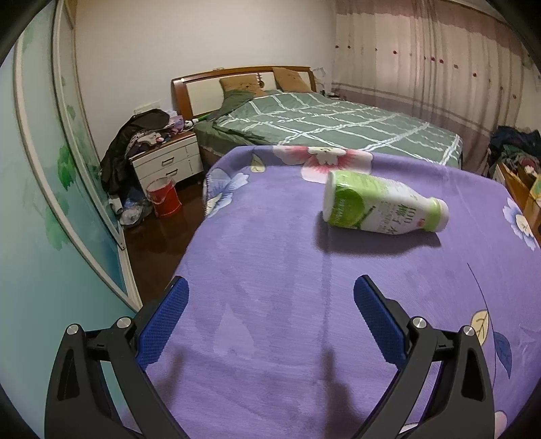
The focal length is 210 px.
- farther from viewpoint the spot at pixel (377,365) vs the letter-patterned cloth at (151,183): No letter-patterned cloth in this image
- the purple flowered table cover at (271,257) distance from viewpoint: 19.3 centimetres
